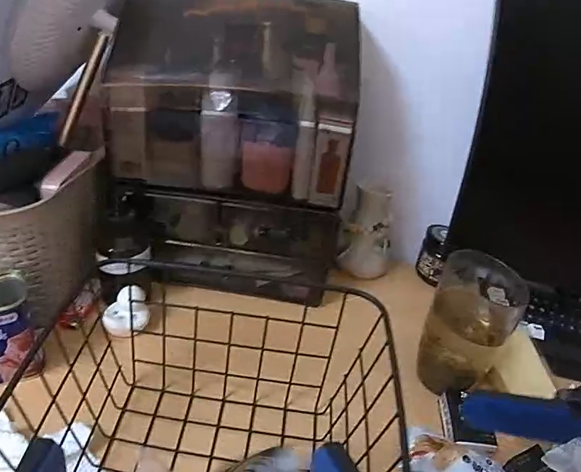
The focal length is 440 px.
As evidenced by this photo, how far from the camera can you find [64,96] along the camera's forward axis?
0.488 metres

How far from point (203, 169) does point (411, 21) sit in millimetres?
310

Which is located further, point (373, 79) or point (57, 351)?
point (373, 79)

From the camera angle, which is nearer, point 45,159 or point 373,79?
point 45,159

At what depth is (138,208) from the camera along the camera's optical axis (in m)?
0.425

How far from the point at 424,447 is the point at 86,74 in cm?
47.1

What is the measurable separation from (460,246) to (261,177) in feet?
0.684

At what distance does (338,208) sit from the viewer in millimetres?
430

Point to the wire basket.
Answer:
(247, 344)

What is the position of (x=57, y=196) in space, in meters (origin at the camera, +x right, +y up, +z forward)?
(-0.198, 0.042, 0.341)

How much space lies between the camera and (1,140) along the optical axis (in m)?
0.368

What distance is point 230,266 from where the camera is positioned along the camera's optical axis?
46.5 centimetres

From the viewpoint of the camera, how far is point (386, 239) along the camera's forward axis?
1.750 feet

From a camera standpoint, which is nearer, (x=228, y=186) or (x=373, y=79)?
(x=228, y=186)

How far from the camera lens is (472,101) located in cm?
50.0

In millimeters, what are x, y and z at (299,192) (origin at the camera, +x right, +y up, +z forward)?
(9, 42, 423)

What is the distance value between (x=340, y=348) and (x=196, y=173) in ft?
0.739

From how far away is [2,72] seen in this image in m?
0.321
